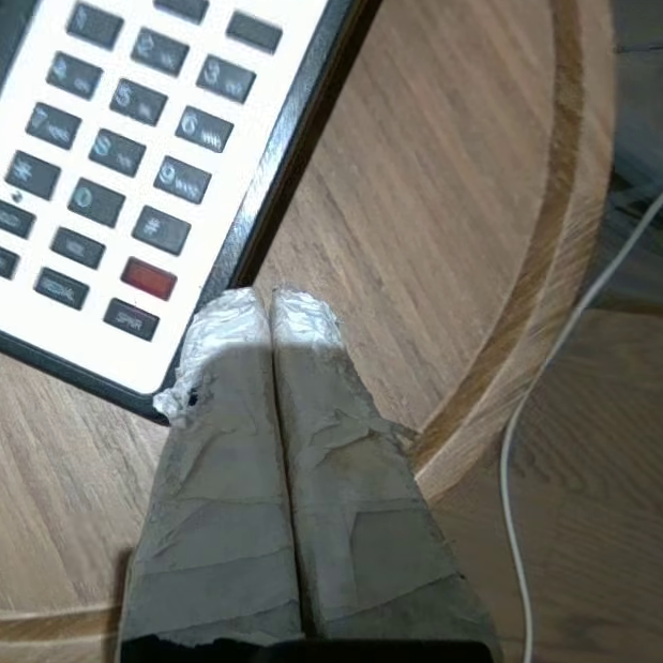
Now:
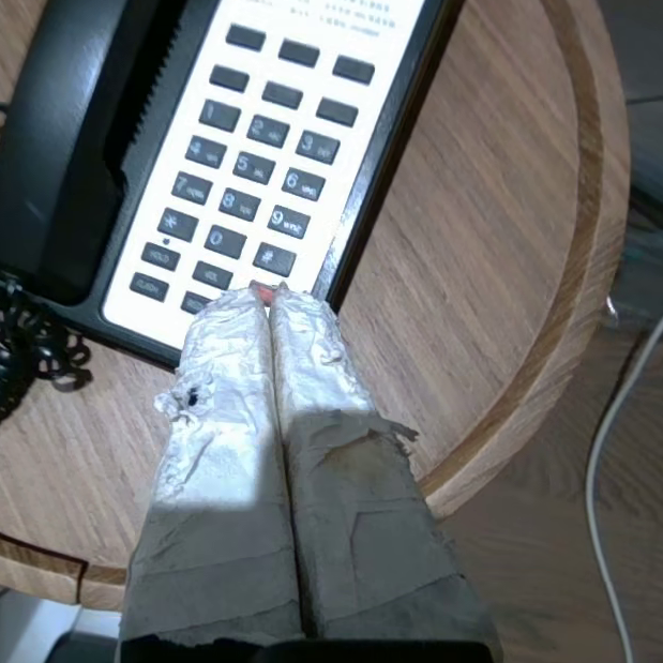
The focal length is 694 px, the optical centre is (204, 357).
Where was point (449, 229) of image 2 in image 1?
[390, 197]
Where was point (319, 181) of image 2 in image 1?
[225, 126]
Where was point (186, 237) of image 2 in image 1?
[44, 193]
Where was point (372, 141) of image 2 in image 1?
[298, 76]
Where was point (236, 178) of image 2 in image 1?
[113, 115]
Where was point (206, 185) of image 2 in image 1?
[72, 123]
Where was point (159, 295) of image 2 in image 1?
[5, 269]
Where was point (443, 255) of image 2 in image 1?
[381, 229]
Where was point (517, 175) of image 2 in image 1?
[477, 132]
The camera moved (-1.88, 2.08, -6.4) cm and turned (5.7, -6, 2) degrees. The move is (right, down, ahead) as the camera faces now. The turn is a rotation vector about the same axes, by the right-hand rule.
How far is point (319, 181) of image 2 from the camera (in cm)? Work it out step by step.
Match in image 1: (225, 126)
Lens distortion: small
Without the rotation = (225, 126) rotated by (-5.7, 6, -2) degrees = (290, 197)
Shift in x = 290 − 319 = -29 px
Pixels from centre = 290 − 204 = 86 px
Depth = (focal length × move right − pixels from centre × move ahead) ÷ shift = (694 × (-1.88) − 86 × (-6.4)) ÷ (-29) = (-1304.72 − (-550.4)) ÷ (-29) = -754.32 ÷ (-29) = 26.0 cm
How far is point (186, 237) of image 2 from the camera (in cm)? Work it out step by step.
Match in image 1: (44, 193)
Lens distortion: small
Without the rotation = (44, 193) rotated by (-5.7, 6, -2) degrees = (117, 271)
Shift in x = 117 − 186 = -69 px
Pixels from centre = 117 − 204 = -87 px
Depth = (focal length × move right − pixels from centre × move ahead) ÷ shift = (694 × (-1.88) − (-87) × (-6.4)) ÷ (-69) = (-1304.72 − 556.8) ÷ (-69) = -1861.52 ÷ (-69) = 27.0 cm
